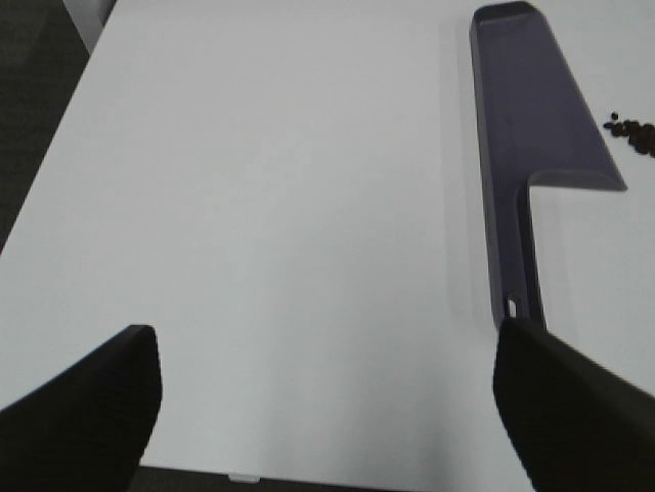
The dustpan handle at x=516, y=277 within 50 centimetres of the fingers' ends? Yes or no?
Yes.
